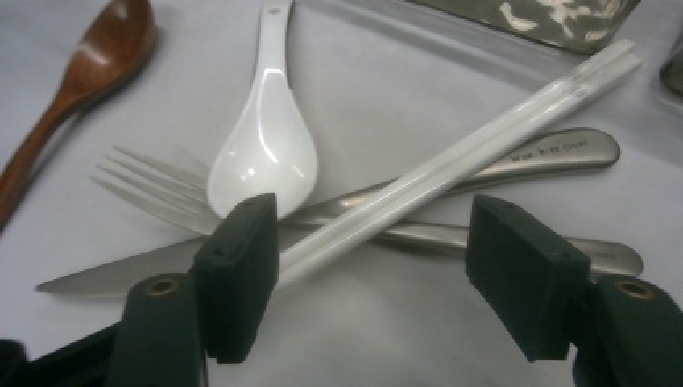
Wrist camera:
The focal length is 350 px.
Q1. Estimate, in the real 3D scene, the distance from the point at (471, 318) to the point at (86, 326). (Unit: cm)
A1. 14.8 cm

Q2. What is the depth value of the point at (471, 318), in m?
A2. 0.121 m

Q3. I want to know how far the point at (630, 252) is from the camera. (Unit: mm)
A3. 116 mm

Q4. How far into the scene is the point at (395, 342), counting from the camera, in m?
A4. 0.121 m

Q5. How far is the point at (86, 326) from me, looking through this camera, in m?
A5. 0.139 m

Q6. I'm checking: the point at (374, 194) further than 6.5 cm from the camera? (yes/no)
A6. yes

